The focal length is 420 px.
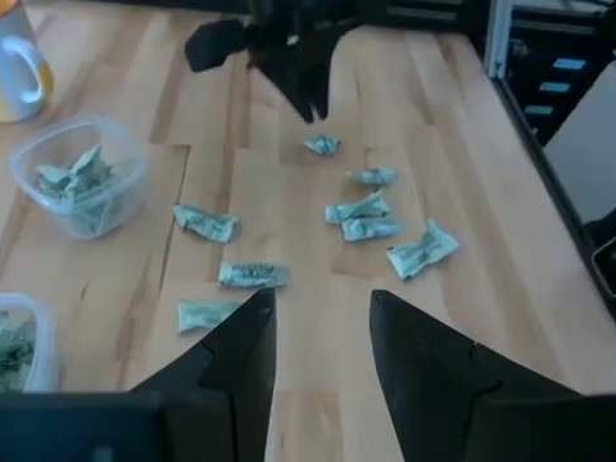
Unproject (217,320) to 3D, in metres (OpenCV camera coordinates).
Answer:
(-0.064, 0.063, 0.291)

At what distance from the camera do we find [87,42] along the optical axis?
488 millimetres

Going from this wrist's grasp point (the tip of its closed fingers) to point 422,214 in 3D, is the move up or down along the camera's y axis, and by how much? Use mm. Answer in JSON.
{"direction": "up", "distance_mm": 35}

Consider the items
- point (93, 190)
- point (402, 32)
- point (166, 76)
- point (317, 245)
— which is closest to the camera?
point (93, 190)

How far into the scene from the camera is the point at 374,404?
27.7 centimetres

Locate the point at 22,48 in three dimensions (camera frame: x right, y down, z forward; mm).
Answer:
(-241, -154, 336)

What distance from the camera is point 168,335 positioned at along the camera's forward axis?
0.940 feet

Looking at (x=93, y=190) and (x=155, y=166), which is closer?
(x=93, y=190)

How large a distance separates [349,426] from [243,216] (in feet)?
0.61

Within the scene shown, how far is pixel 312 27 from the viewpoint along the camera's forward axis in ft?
1.18

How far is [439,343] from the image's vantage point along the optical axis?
76mm

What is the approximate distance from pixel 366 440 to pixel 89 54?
49.7 centimetres

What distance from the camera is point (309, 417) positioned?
0.27 metres

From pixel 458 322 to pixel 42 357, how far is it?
28.0 centimetres

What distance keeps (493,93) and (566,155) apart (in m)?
1.69

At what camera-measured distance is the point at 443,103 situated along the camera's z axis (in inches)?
19.83

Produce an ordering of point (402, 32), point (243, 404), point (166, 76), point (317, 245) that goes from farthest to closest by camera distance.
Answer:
1. point (402, 32)
2. point (166, 76)
3. point (317, 245)
4. point (243, 404)

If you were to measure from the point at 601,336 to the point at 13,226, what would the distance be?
0.47 m

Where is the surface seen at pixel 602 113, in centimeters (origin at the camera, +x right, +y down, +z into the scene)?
(149.7, -59.8, 218.0)

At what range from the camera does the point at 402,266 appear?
342 mm

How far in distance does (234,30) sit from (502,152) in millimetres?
309

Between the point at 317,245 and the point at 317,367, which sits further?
the point at 317,245

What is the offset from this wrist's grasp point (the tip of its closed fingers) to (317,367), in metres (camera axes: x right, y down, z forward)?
(0.002, 0.074, 0.178)

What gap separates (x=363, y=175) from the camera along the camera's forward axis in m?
0.40

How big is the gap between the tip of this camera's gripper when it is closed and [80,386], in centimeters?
22.6

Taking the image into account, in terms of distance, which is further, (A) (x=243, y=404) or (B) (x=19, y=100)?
(B) (x=19, y=100)

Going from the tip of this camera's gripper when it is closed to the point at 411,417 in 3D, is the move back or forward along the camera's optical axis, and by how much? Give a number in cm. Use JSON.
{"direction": "back", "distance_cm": 2.9}
